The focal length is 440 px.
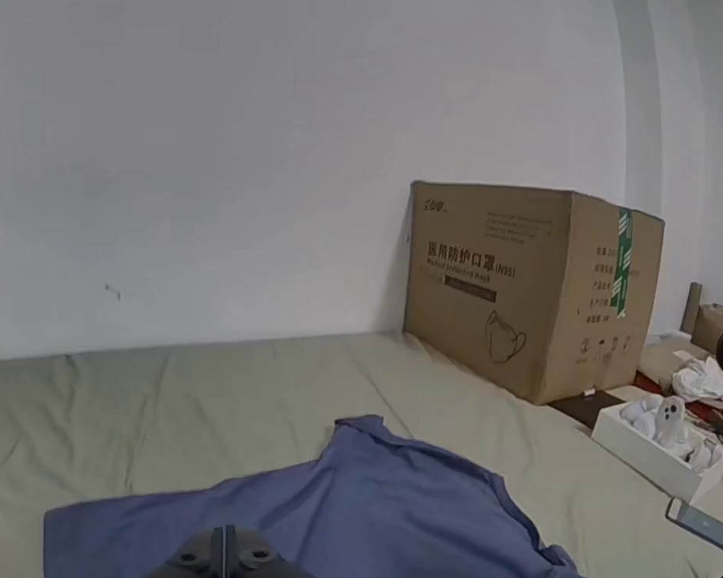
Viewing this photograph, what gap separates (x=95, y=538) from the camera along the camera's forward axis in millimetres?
399

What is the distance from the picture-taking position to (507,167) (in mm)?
1613

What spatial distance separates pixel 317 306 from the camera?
1347mm

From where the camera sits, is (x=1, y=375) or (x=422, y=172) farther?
(x=422, y=172)

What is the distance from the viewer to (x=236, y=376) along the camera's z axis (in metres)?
0.959

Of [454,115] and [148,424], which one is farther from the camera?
[454,115]

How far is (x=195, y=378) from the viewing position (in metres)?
0.929

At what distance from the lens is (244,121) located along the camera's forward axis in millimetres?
1131

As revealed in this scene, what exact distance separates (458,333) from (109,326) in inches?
38.53

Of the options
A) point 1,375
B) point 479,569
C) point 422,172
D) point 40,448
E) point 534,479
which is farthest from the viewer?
point 422,172

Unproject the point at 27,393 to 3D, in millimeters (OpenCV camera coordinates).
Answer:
(-698, 214, 724)

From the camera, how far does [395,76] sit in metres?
1.339

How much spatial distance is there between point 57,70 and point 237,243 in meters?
0.682

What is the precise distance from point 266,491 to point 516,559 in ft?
1.167

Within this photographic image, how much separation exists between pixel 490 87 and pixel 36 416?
1723 mm

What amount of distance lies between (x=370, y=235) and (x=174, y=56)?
77.4 centimetres

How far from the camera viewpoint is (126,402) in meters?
0.763

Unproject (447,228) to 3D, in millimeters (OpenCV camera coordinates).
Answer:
(260, -178, 1314)

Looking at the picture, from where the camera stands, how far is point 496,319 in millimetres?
1149

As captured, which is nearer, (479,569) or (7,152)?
(479,569)

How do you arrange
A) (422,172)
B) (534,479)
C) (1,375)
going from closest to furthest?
1. (534,479)
2. (1,375)
3. (422,172)

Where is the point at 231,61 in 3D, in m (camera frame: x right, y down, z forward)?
(-0.308, -0.631, 1.079)

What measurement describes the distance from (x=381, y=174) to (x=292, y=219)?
1.081ft
